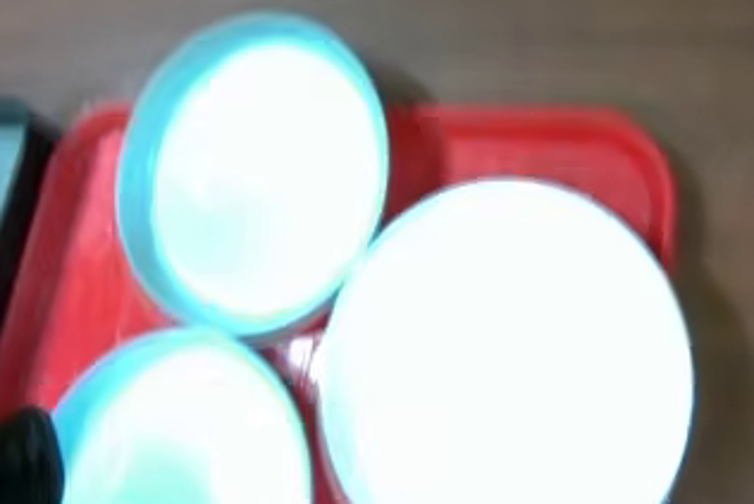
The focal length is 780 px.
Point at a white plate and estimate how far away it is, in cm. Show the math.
Pixel: (504, 414)
Endpoints: (320, 385), (693, 385)
Size in the image = 693 − 320 = 373 px
Physical size ≈ 17.9 cm
Distance = focal length × physical size / size in the image = 780 × 17.9 / 373 = 37.4 cm
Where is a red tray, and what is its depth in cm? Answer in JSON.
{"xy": [82, 309], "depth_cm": 49.4}
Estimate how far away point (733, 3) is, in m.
0.411
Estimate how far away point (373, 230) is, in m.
0.414
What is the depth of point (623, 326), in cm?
35.8
